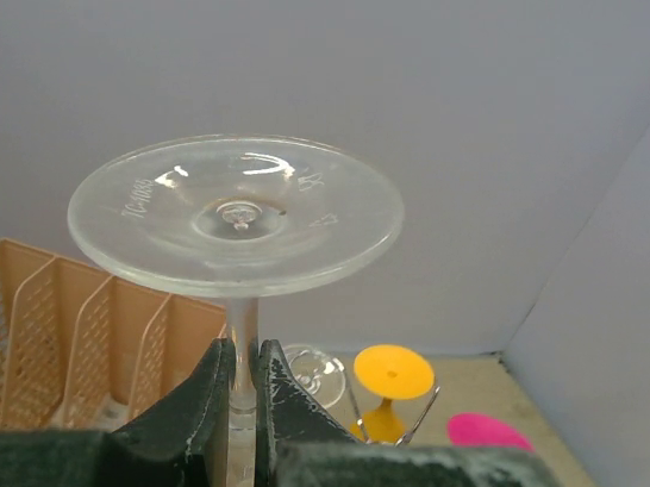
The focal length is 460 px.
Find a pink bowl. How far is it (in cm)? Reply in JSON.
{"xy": [466, 422], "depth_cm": 41.9}
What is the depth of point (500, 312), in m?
1.02
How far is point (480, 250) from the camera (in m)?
0.91
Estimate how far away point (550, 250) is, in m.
0.94
